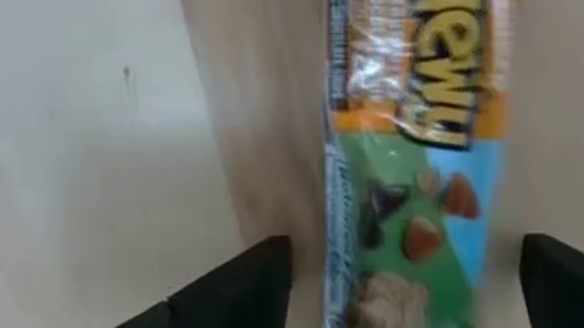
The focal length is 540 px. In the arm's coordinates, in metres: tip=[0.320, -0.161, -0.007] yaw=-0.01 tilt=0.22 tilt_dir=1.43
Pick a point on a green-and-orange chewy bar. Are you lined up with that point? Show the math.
Green-and-orange chewy bar: at (405, 180)
Going straight down, the gripper lands at: (409, 261)
Error right in the image ≈ -0.003 m
Error up in the image ≈ 0.020 m
Image right, in the arm's axes = (cos(yaw), sin(yaw)) = (cos(-0.01), sin(-0.01)) = (1.000, -0.010)
Image up, in the arm's axes = (-sin(yaw), cos(yaw)) = (0.010, 1.000)
Move = error right × image right + error up × image up = -0.003 × (1.000, -0.010) + 0.020 × (0.010, 1.000) = (-0.003, 0.020) m
New position = tip + move = (0.320, -0.161) + (-0.003, 0.020) = (0.317, -0.141) m
Length of the move = √((-0.003)² + 0.020²) = 0.02022 m
Lined up (within 0.02 m)? 0.02022 ≥ 0.02, so no
